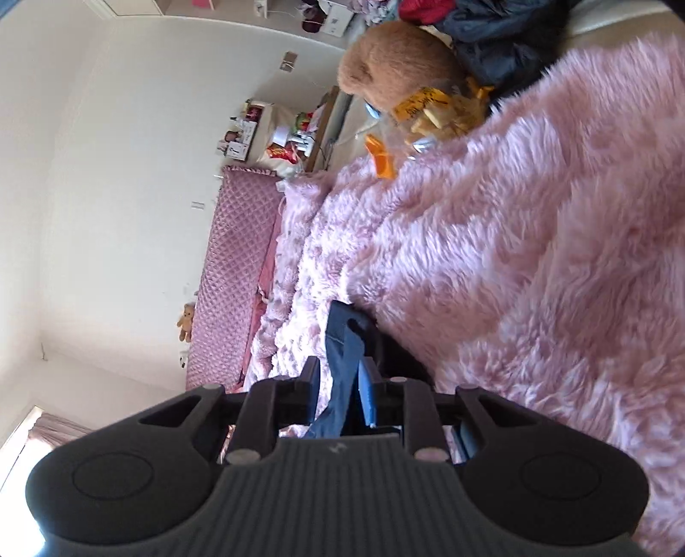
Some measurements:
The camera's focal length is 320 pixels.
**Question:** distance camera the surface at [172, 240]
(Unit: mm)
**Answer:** about 2285 mm

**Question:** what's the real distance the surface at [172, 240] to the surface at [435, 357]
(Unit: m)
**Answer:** about 2.549 m

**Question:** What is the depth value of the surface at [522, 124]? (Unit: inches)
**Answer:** about 5.5 in

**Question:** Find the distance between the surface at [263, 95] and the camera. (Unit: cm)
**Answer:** about 209.3 cm

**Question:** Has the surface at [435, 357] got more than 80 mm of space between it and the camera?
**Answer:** yes

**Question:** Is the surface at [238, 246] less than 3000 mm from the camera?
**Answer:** yes

